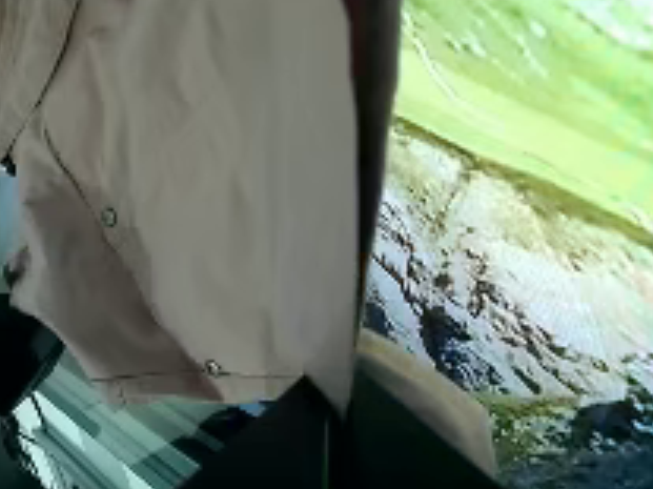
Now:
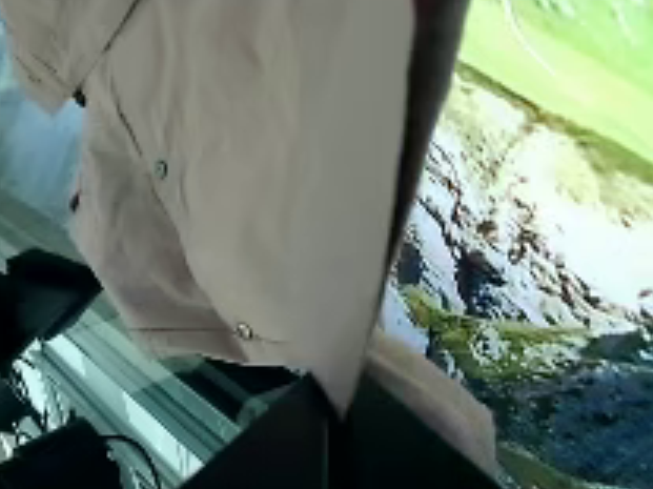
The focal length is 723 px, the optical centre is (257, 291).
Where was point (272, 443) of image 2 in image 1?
on the gripper
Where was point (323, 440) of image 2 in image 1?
on the gripper
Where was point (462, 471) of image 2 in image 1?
on the gripper
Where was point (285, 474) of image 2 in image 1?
on the gripper
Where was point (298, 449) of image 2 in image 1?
on the gripper
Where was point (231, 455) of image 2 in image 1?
on the gripper
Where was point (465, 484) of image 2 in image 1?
on the gripper
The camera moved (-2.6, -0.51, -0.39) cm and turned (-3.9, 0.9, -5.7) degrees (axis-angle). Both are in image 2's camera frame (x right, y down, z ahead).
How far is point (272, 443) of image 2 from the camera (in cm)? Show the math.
Match in image 1: it moves with the camera, so can't triangulate
Estimated depth: about 12.0 cm
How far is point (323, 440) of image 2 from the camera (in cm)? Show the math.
Match in image 1: it moves with the camera, so can't triangulate
Estimated depth: about 12.5 cm
